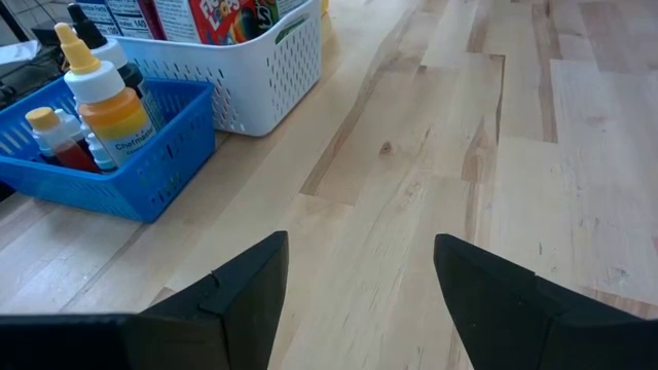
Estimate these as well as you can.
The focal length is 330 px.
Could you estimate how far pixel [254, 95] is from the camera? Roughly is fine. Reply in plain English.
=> In this image, the depth of pixel [254, 95] is roughly 0.26 m.
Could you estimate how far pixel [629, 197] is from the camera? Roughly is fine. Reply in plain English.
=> In this image, the depth of pixel [629, 197] is roughly 0.22 m.
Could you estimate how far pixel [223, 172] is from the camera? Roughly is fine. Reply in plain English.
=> In this image, the depth of pixel [223, 172] is roughly 0.27 m.
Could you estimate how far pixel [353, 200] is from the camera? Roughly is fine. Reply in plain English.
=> In this image, the depth of pixel [353, 200] is roughly 0.23 m.
